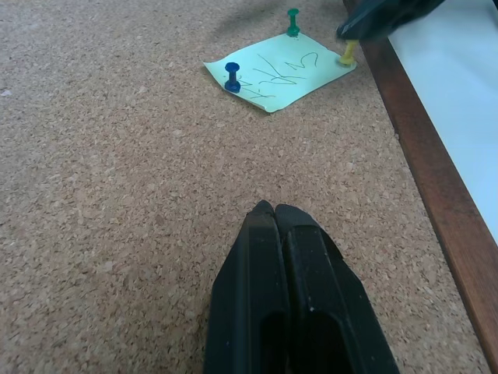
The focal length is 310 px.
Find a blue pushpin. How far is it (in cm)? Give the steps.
Pixel: (232, 86)
Edges: (232, 62), (232, 91)
Size in pixels = 91 - 62 = 29 px
Real size: about 1.4 cm
Distance from the camera = focal length * real size / size in pixels = 310 * 1.4 / 29 = 15.0 cm
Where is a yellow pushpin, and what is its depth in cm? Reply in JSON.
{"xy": [346, 60], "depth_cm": 16.8}
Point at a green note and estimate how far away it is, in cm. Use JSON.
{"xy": [282, 68], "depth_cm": 16.4}
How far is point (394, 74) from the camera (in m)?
0.166
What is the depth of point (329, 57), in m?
0.174
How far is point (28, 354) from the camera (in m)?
0.078
